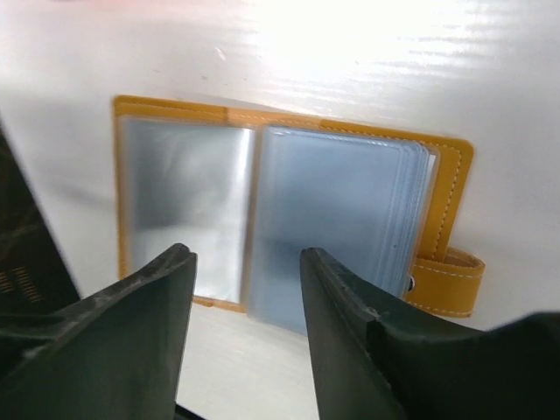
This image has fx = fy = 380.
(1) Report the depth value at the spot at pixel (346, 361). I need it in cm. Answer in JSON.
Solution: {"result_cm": 9.1}
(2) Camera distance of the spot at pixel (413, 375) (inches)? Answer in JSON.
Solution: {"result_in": 2.2}
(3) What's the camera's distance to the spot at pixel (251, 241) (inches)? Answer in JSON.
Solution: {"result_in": 7.2}
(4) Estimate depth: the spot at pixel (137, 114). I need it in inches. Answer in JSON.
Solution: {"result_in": 7.6}
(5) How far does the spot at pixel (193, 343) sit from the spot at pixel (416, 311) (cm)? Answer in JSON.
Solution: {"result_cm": 17.6}
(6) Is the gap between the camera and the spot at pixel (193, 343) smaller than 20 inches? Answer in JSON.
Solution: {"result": true}
